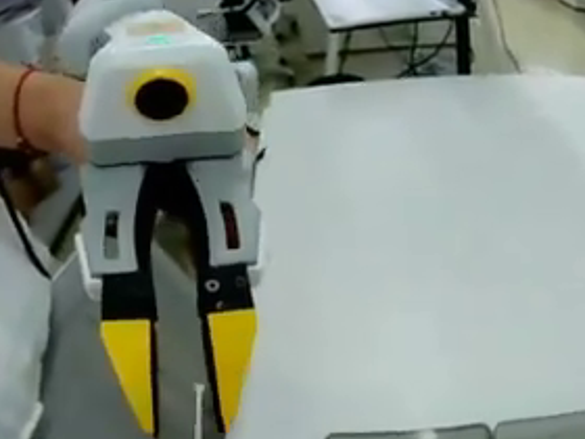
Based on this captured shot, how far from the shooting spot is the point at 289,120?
695 mm

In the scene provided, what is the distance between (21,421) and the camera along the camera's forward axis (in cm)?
19.0

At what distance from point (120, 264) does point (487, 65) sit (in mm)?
2830

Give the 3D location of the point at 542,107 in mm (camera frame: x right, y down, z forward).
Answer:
(422, -188, 635)

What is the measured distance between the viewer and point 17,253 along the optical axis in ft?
0.790

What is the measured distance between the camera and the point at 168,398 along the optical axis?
321 millimetres

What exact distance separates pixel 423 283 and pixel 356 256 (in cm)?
7.7

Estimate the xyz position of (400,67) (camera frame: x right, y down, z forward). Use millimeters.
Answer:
(713, -957, 2653)

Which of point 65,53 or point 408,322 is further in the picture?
point 408,322

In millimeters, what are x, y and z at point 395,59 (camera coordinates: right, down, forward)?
(719, -1053, 2760)

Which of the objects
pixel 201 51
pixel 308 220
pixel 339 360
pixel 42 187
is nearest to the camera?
pixel 201 51

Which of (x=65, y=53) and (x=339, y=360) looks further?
(x=339, y=360)

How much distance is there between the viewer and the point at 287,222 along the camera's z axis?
507 millimetres

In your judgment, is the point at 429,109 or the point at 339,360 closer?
the point at 339,360

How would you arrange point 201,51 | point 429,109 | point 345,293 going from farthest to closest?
point 429,109 > point 345,293 > point 201,51

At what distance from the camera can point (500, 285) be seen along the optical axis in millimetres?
397

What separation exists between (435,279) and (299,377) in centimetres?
16.5

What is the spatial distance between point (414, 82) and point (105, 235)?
68.4 cm

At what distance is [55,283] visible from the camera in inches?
10.49

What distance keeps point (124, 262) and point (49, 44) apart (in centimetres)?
190.5

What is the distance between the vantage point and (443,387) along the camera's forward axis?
1.079 ft

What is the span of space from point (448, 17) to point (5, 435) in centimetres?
86.0

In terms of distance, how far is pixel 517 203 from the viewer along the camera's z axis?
478 millimetres
